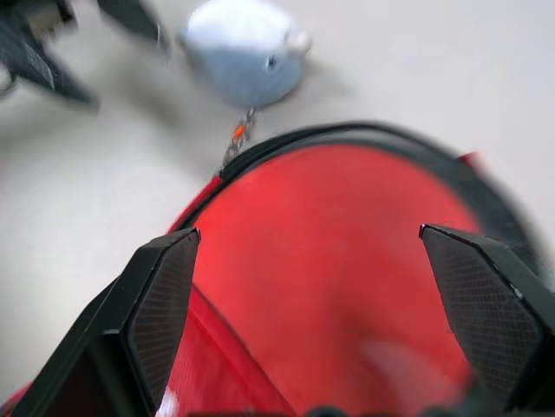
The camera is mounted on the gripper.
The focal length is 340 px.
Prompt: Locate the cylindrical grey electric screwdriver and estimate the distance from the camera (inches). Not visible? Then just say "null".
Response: null

